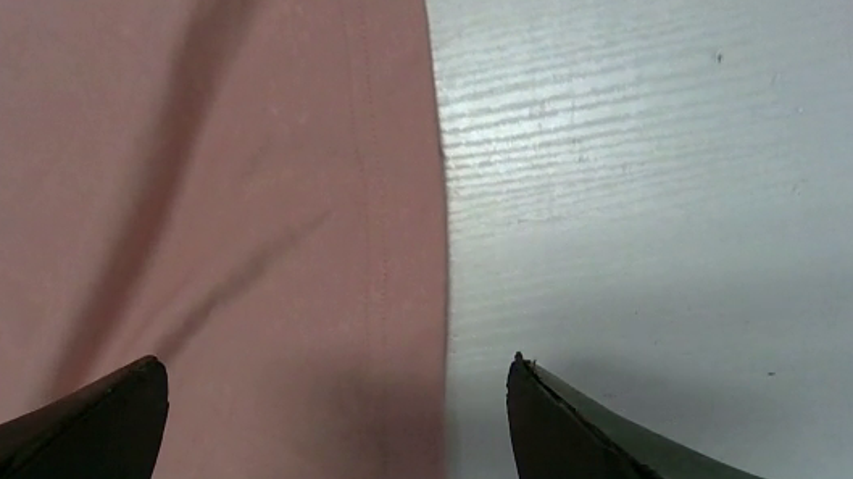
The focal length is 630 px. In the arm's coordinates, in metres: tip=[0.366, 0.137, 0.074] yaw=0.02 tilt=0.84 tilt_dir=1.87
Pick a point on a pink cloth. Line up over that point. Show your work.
Pink cloth: pixel (142, 133)
Going straight down, the gripper lands at: (399, 340)
Gap right in the image ≈ -0.092 m
Gap up in the image ≈ 0.070 m
Image right, in the arm's axes = (cos(yaw), sin(yaw)) = (cos(0.02), sin(0.02)) = (1.000, 0.020)
Image up, in the arm's axes = (-sin(yaw), cos(yaw)) = (-0.020, 1.000)
Move = gap right × image right + gap up × image up = -0.092 × (1.000, 0.020) + 0.070 × (-0.020, 1.000) = (-0.093, 0.068) m
Target = tip + move = (0.366, 0.137) + (-0.093, 0.068) = (0.273, 0.205) m
Distance to move = √((-0.093)² + 0.068²) = 0.115 m
Lined up before moving (within 0.02 m)? 0.115 ≥ 0.02, so no
